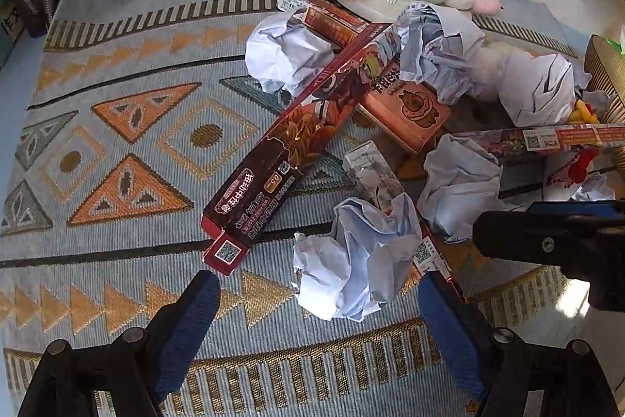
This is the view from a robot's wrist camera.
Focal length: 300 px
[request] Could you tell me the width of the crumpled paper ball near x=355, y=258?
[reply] 4.5cm
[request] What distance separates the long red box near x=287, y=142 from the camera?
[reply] 14.1cm
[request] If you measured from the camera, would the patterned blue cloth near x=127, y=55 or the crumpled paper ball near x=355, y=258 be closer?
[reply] the crumpled paper ball
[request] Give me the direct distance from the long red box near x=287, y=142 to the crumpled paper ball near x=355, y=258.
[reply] 6.7cm
